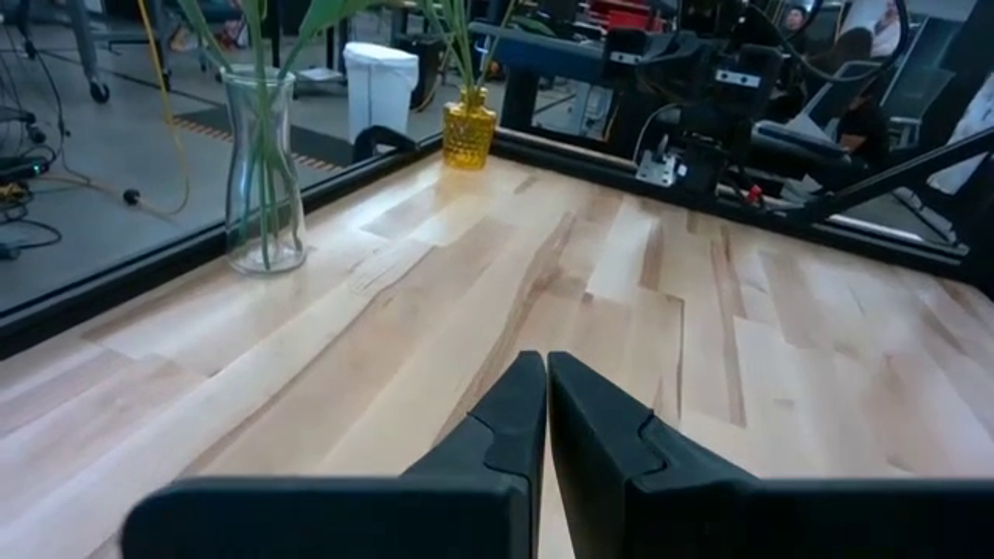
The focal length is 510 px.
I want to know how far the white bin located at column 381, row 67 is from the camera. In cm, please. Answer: 307.2 centimeters, roughly.
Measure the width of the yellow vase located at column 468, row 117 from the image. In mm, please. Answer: My estimate is 68 millimeters.
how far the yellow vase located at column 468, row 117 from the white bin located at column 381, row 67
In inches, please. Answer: That's roughly 108.2 inches.
